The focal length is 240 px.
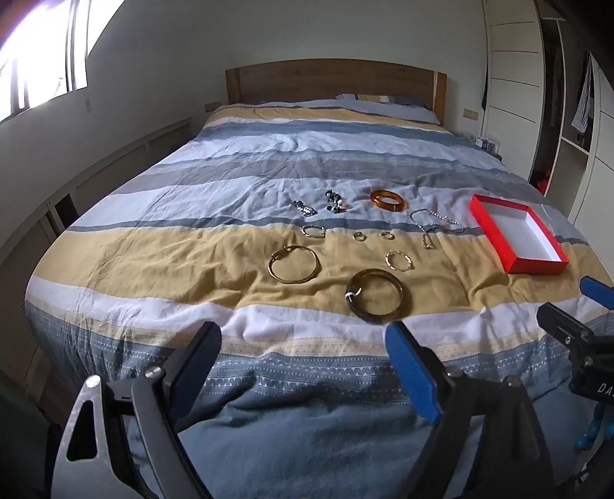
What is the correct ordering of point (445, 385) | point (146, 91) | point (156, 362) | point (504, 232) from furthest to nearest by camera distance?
point (146, 91) → point (504, 232) → point (156, 362) → point (445, 385)

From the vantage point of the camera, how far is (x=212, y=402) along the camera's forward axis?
0.181 metres

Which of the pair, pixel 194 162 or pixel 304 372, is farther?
pixel 194 162

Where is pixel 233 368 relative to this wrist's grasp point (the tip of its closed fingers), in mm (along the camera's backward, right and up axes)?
(-75, -69, -72)

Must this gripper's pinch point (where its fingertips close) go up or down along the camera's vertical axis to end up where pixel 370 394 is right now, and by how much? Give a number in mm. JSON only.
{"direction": "down", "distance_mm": 87}

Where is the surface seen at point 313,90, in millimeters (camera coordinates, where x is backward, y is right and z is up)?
(-1555, 79, 1358)

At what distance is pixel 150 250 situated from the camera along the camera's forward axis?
1.190 ft

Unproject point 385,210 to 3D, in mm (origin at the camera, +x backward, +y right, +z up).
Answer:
(-442, 163, 97)

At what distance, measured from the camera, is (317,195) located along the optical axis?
0.478 m

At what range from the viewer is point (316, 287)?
294 mm

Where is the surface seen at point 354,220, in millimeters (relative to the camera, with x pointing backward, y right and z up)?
(-406, 90, 68)

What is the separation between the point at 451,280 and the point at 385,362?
176mm

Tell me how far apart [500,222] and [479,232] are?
0.115 m

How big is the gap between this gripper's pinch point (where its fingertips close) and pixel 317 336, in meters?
0.111

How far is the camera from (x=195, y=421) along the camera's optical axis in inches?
6.56

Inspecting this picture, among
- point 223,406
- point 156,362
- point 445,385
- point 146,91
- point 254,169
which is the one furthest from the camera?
point 146,91

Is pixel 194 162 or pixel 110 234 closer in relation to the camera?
pixel 110 234

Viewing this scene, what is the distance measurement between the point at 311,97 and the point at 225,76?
787 mm

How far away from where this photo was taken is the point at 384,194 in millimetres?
483

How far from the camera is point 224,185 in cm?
54.2

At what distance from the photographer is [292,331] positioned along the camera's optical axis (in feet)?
0.796

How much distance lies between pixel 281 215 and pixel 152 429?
0.404m

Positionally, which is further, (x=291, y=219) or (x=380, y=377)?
(x=291, y=219)

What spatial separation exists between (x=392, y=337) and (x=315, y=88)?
201.6 centimetres

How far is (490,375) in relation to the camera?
178mm

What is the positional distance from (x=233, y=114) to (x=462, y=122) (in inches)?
78.32

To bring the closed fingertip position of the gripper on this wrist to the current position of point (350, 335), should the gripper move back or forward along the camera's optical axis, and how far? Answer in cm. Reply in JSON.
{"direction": "forward", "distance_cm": 9.4}
